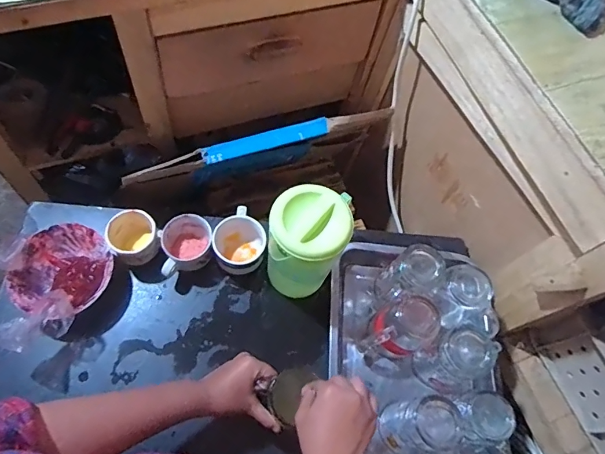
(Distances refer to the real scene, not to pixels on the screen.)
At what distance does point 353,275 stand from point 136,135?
497 millimetres

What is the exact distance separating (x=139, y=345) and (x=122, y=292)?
0.09 meters

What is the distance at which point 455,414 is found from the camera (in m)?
0.57

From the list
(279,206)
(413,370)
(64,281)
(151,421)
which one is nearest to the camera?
(151,421)

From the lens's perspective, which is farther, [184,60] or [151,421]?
[184,60]

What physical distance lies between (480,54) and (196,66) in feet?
1.53

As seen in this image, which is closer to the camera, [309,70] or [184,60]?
[184,60]

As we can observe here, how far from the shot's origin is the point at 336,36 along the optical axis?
32.32 inches

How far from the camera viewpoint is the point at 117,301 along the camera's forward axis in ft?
2.26

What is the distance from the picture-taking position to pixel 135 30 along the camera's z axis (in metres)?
0.66

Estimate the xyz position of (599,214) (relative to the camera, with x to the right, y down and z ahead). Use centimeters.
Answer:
(35.2, -1.5, 54.3)

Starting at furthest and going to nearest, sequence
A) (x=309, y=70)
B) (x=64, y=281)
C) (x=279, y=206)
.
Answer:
(x=309, y=70) → (x=64, y=281) → (x=279, y=206)

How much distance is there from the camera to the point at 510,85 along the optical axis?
2.055 ft

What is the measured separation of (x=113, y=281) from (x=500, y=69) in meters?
0.67

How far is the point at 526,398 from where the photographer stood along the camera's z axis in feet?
2.51

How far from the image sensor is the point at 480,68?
664 mm

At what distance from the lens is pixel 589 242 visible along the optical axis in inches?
22.20

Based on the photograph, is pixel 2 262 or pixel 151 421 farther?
pixel 2 262

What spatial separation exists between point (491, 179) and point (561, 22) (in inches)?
9.44

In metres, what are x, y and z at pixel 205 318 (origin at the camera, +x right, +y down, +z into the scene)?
(-0.161, 0.152, 0.703)

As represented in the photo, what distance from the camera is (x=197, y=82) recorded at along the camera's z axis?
806 millimetres

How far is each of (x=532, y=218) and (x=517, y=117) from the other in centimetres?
15.6

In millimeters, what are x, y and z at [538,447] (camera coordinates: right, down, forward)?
(411, 387, 789)
